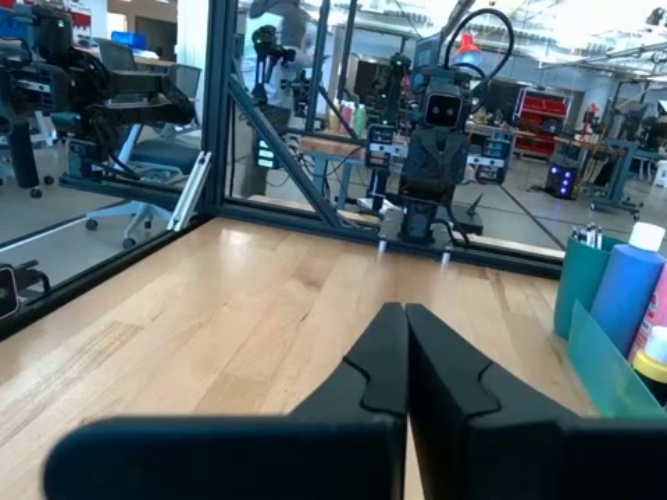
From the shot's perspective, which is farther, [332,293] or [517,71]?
[517,71]

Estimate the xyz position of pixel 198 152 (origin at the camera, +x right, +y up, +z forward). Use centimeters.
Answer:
(-23.1, 16.8, 79.1)

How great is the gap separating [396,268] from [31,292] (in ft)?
1.466

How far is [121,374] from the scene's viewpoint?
376mm

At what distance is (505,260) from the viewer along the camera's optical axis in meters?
0.738

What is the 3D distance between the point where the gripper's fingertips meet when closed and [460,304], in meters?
0.505

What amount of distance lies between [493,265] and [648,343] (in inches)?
15.18

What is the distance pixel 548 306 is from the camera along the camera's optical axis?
0.619 m

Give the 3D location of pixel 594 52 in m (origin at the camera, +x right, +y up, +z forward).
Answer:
(2.587, 1.968, 4.272)

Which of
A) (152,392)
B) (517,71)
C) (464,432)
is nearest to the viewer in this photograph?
(464,432)

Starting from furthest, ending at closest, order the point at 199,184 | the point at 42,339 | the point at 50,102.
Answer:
the point at 199,184 > the point at 50,102 > the point at 42,339

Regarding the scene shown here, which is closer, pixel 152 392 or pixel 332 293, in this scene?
pixel 152 392

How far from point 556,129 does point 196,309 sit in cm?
511.8

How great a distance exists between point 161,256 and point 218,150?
23.4 centimetres

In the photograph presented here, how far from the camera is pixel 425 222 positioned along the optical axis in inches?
29.45

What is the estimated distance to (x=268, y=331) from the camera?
46.6 cm

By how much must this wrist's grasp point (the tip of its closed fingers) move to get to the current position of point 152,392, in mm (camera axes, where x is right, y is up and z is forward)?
(-159, -93, 253)

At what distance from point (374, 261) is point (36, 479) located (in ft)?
1.627

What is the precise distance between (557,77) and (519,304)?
484.4 centimetres

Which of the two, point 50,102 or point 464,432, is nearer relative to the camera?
point 464,432

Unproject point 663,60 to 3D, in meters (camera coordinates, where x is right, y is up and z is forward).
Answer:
(3.253, 1.871, 4.186)

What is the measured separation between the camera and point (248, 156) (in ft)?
2.810

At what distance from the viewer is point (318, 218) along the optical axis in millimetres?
810

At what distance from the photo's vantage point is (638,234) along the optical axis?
42.8cm

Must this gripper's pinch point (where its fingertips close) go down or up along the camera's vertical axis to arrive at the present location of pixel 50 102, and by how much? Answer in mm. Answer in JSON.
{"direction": "up", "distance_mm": 191}

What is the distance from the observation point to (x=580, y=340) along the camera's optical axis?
1.518ft

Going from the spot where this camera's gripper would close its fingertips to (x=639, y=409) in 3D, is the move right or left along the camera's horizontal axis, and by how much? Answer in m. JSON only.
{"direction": "right", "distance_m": 0.222}
